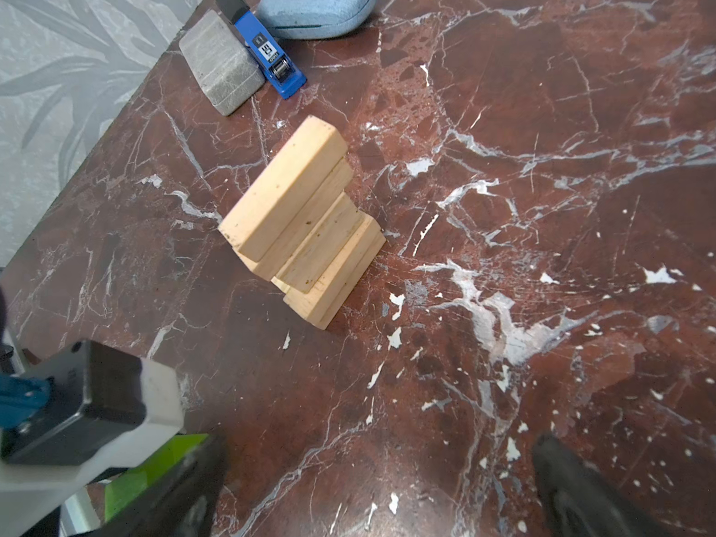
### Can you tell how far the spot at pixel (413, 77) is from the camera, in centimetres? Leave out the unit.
27.3

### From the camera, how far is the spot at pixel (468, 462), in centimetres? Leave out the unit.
15.5

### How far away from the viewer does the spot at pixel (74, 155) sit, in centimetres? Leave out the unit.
57.5

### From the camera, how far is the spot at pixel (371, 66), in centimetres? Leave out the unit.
30.3

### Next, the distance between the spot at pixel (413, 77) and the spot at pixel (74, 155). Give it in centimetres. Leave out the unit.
62.4

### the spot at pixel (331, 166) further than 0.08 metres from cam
Yep.

